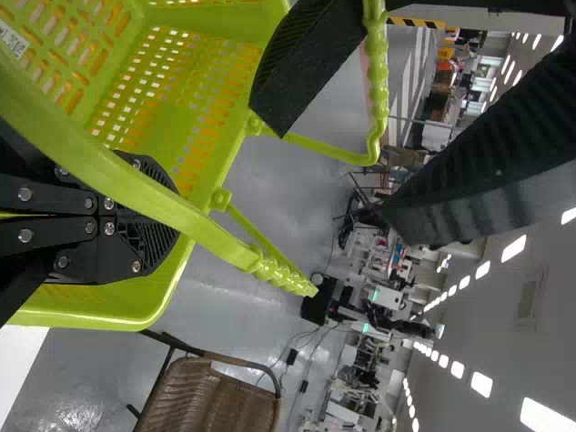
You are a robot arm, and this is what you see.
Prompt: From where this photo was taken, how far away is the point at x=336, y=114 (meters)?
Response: 3.73

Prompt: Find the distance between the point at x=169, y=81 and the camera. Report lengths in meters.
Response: 0.38

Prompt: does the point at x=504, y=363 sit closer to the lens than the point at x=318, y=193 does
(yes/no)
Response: no

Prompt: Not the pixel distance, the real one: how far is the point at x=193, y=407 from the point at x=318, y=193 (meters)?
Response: 2.56

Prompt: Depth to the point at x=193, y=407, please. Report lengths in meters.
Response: 1.55

